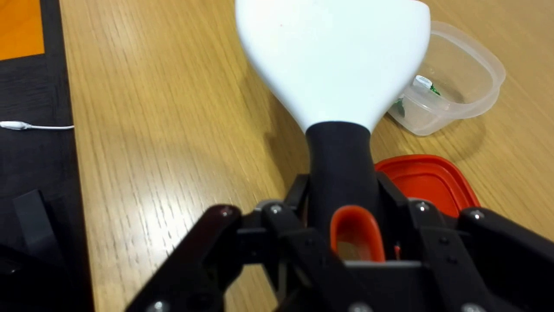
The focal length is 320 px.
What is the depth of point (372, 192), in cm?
14.4
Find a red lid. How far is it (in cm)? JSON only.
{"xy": [427, 178], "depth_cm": 34.2}
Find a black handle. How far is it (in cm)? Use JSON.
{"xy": [343, 179], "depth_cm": 14.6}
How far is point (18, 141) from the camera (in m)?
1.06
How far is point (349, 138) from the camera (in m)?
0.16
